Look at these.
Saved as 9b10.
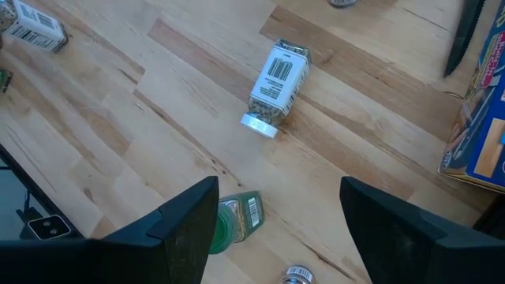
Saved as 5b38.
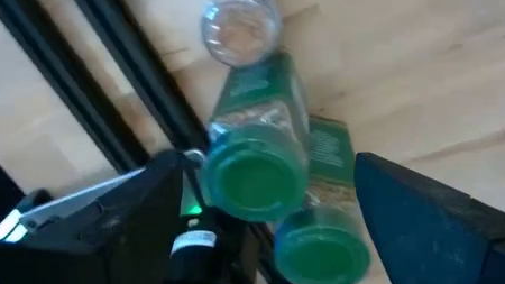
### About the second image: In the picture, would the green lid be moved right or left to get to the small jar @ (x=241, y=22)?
left

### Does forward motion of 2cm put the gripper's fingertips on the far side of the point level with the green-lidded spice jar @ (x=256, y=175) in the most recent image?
nope

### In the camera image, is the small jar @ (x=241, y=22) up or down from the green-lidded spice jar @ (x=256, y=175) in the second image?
up

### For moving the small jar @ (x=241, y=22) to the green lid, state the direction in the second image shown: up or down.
down

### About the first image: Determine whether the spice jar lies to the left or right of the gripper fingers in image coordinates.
right

